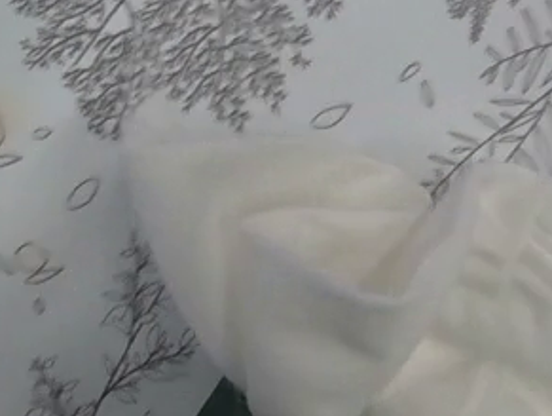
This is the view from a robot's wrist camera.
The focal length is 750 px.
- Given 11 in, is the spot at (82, 160) nearer the camera than that?
- Yes
- Let me know whether the spot at (14, 164) is farther from the camera than 9 in.
- No
- Tell me the distance from the viewpoint to the spot at (367, 253). Round it.
- It's about 6 in away.
- The spot at (14, 164) and the spot at (50, 411): distance? Round it.
- approx 2 in
- What's the camera depth reading for the spot at (33, 261)? Round it.
- It's about 6 in away.
- Between the spot at (33, 261) and the spot at (82, 160), what's the distance? Round it.
- ~1 in
